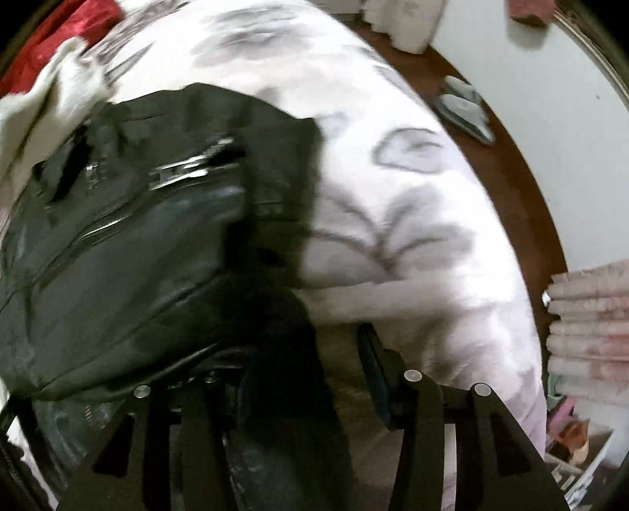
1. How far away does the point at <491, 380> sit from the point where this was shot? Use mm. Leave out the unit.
120
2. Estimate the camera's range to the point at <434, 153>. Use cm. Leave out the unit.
15.8
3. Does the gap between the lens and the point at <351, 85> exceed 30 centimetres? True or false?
false
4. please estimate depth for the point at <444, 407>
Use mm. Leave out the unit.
64
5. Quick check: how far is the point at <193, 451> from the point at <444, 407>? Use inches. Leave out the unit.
3.1
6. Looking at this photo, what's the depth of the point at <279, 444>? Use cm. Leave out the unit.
6.0
